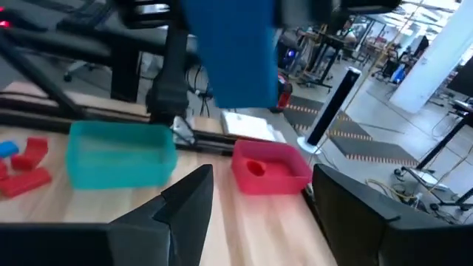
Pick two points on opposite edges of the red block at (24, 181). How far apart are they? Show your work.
Physical size ≈ 3.2 cm
Edges: (21, 173), (28, 191)
Apparent size = √((28 - 21)² + (191 - 173)²) = 19 px
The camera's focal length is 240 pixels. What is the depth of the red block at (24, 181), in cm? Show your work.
Distance from the camera = focal length × physical size / apparent size = 240 × 3.2 / 19 = 40.4 cm
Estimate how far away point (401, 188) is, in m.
2.530
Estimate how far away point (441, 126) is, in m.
4.402
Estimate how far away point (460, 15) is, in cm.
383.6
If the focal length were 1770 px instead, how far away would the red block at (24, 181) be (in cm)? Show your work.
Distance from the camera = focal length × physical size / apparent size = 1770 × 3.2 / 19 = 298.1 cm
